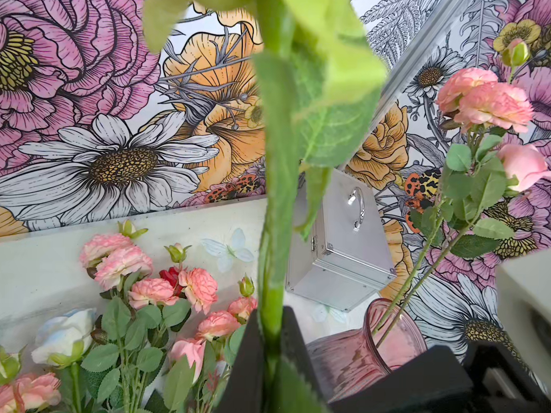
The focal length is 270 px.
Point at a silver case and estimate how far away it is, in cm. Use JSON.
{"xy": [340, 266], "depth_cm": 51.0}
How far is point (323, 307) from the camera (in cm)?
59.2
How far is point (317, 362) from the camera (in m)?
0.434
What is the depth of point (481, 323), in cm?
57.2
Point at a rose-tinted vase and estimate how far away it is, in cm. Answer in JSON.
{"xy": [351, 364], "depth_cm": 39.0}
